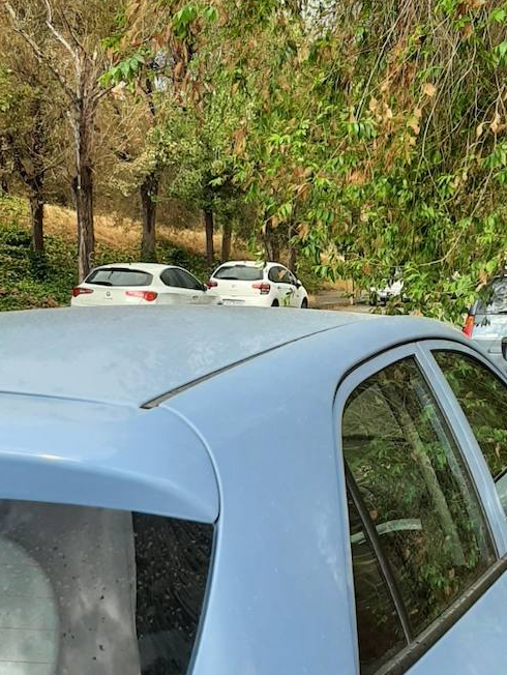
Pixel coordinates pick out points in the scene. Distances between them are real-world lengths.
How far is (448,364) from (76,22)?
97.0 ft

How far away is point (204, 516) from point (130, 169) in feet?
115

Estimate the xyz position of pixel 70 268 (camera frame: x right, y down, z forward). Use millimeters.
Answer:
(-5745, -2156, 36151)

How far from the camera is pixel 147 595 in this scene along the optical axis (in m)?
1.25

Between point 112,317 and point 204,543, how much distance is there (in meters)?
1.11

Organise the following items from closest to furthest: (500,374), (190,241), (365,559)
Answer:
(365,559), (500,374), (190,241)

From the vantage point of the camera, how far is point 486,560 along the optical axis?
7.64 feet

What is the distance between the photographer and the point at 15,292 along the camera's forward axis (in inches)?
1225

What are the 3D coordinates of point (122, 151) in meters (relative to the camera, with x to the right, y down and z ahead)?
(-4.10, -5.87, 36.19)

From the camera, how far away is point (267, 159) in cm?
703

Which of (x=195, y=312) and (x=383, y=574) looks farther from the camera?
(x=195, y=312)

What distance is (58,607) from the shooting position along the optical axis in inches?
50.1

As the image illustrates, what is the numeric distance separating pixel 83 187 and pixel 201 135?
4.63 m

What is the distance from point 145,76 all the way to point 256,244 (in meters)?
2.49

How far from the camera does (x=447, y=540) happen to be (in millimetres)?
2149

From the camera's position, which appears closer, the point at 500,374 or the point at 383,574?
the point at 383,574

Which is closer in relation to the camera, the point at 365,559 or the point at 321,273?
the point at 365,559

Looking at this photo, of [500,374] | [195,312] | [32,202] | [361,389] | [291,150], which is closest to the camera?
[361,389]

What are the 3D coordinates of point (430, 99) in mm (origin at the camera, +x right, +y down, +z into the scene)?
(1053, -1405, 6577)

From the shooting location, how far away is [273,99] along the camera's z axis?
24.5 feet

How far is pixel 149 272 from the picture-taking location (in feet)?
77.0

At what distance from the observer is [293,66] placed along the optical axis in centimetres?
752

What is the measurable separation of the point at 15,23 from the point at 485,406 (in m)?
30.1
